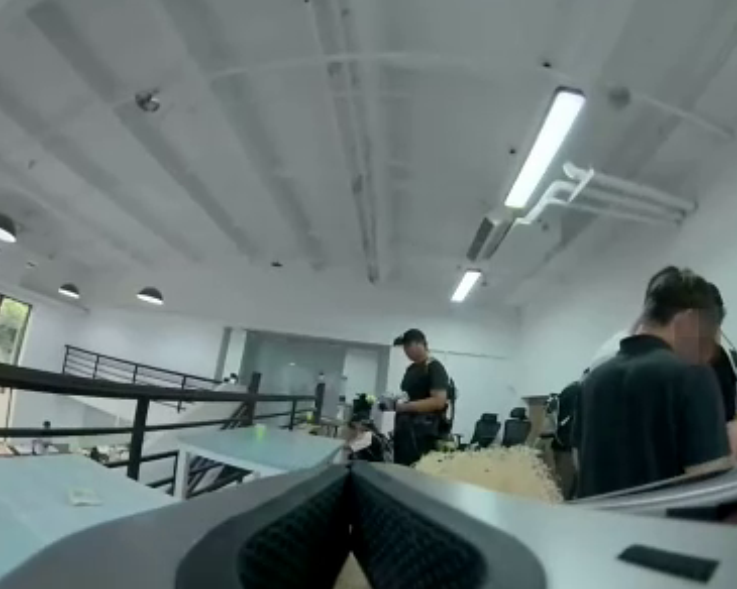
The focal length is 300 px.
viewer distance to the spot at pixel x=140, y=485	0.69 m
the spot at pixel x=346, y=87 z distance from camera	2.13 m
the spot at pixel x=140, y=259 depth (from camera)	5.68 m
the spot at pixel x=261, y=271 observed depth	6.16 m
